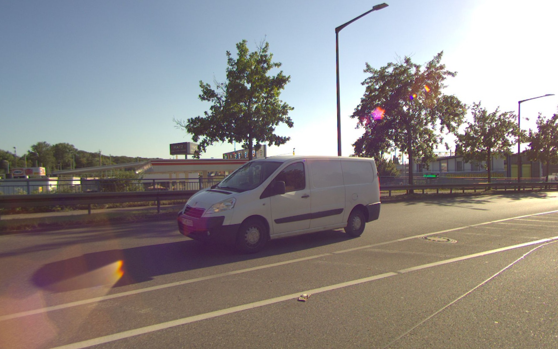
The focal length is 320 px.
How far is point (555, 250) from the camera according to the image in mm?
6898

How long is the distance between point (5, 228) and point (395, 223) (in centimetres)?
1013

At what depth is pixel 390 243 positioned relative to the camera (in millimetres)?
7146

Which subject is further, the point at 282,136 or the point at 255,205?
the point at 282,136

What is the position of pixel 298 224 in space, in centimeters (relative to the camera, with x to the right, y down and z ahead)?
(41, 102, 682)

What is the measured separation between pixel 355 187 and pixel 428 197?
14292 millimetres

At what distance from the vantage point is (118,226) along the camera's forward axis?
8.28 m

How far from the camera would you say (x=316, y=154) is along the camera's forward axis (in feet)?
26.3

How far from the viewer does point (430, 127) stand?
22.7 metres

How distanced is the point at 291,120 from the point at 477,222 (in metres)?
7.80

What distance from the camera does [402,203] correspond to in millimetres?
15811

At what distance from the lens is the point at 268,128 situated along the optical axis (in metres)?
14.7

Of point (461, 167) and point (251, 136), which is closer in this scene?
point (251, 136)

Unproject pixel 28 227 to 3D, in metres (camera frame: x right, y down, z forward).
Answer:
(-5.99, 1.22, 7.55)

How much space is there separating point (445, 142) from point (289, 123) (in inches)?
573

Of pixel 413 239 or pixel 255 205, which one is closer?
pixel 255 205

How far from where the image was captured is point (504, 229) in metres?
9.25

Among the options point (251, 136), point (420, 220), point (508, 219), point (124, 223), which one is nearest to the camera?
point (124, 223)

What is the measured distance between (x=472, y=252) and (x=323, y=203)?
3.05m

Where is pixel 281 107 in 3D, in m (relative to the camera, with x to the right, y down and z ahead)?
(0.08, -2.83, 14.00)

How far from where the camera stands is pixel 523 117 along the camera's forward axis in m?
26.8

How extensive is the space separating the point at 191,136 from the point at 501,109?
28.9 metres

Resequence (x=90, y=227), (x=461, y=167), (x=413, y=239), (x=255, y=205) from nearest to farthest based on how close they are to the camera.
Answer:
(x=255, y=205)
(x=413, y=239)
(x=90, y=227)
(x=461, y=167)
